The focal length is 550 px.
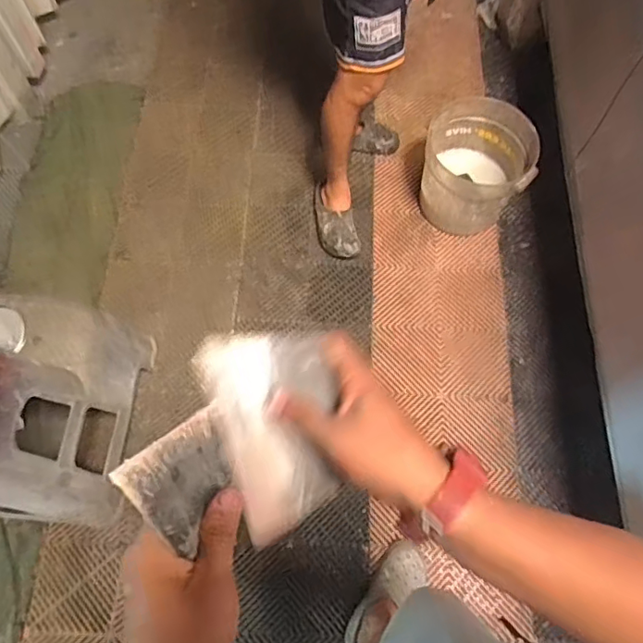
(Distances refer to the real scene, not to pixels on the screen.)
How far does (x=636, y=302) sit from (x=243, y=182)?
1.210 meters

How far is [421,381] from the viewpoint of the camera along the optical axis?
1.569 m

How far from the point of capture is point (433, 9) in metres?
2.014

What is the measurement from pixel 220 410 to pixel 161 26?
209.0cm

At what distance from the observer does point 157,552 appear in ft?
1.116

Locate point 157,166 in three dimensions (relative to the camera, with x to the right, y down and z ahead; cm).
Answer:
(-53.9, -51.1, 182.0)

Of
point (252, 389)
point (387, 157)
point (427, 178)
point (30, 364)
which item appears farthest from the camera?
point (387, 157)

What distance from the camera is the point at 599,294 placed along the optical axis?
53.46 inches

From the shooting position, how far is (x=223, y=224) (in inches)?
68.44

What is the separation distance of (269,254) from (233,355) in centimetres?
130.5

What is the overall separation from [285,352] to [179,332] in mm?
1235

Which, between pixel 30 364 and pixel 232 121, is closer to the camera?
pixel 30 364

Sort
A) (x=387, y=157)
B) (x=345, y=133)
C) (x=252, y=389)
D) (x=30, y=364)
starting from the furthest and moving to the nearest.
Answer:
(x=387, y=157)
(x=345, y=133)
(x=30, y=364)
(x=252, y=389)

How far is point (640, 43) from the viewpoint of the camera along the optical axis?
1.162 meters

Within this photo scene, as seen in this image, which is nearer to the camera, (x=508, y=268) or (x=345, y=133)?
(x=345, y=133)

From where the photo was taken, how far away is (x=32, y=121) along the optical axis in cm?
186.0

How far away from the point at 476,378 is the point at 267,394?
1.267 meters

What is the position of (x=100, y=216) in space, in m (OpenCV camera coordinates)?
(-0.700, -0.335, 1.757)

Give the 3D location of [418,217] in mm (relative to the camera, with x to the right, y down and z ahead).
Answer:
(317, -337, 1762)

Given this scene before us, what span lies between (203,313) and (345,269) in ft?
1.480

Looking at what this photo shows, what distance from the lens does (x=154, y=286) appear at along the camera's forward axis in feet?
5.406

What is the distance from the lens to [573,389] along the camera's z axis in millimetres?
1666

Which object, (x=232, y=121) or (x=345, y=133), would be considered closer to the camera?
(x=345, y=133)
